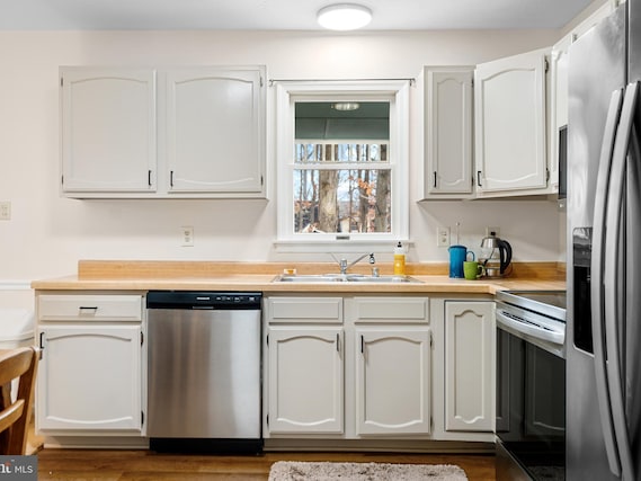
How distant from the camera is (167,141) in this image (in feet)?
8.99

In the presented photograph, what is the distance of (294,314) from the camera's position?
2453 mm

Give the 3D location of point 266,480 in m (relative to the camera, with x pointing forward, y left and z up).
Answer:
(2.25, 0.25, -1.10)

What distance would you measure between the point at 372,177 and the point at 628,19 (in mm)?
2083

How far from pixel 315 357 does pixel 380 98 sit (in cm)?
168

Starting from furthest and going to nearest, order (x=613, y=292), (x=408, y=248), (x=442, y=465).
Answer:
(x=408, y=248)
(x=442, y=465)
(x=613, y=292)

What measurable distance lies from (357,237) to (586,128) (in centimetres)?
195

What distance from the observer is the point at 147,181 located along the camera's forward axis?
9.02ft

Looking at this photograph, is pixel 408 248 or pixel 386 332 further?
pixel 408 248

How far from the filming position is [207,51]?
3.06m

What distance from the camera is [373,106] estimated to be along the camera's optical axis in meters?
3.13

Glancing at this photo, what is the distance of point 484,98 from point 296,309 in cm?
153

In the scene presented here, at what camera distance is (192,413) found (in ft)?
7.97

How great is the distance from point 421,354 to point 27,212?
8.33 ft

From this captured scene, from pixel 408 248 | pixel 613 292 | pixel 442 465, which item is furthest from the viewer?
pixel 408 248

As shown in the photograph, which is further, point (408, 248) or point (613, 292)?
point (408, 248)

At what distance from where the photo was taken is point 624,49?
111 cm

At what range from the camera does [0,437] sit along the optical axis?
1.08 meters

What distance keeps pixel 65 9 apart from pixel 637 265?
308cm

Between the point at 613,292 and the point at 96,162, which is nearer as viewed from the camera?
the point at 613,292

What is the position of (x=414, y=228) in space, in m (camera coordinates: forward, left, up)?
(3.07, -0.59, 0.08)

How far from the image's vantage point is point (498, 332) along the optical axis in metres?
2.06

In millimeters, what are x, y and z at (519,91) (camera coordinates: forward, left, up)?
(2532, -1029, 767)
